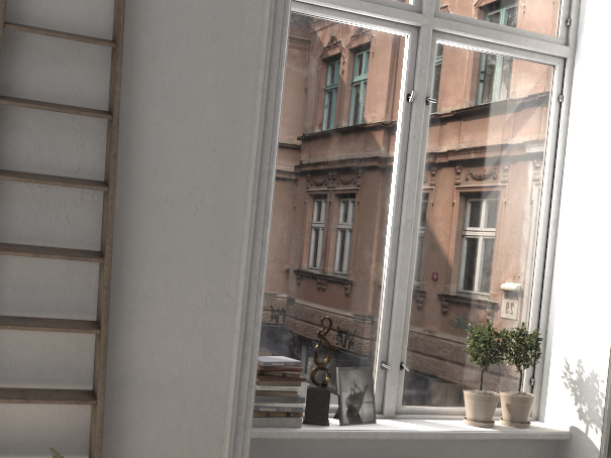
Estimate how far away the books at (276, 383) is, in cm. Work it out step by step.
Edge pixels: (256, 382), (301, 383)
Real size ≈ 20.0 cm
Size in the image = sqrt((301 - 256)^2 + (383 - 382)^2) = 45 px
Focal length ≈ 900 px
Distance = focal length * real size / size in the image = 900 * 20.0 / 45 = 400.0 cm
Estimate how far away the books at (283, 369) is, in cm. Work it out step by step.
Edge pixels: (257, 369), (303, 369)
Real size ≈ 20.4 cm
Size in the image = 303 - 257 = 46 px
Distance = focal length * real size / size in the image = 900 * 20.4 / 46 = 399.1 cm
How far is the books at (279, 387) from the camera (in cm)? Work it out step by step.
Edge pixels: (256, 387), (302, 389)
Real size ≈ 20.8 cm
Size in the image = sqrt((302 - 256)^2 + (389 - 387)^2) = 46 px
Distance = focal length * real size / size in the image = 900 * 20.8 / 46 = 407.0 cm
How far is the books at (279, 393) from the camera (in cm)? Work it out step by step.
Edge pixels: (255, 393), (297, 393)
Real size ≈ 18.7 cm
Size in the image = 297 - 255 = 42 px
Distance = focal length * real size / size in the image = 900 * 18.7 / 42 = 400.7 cm
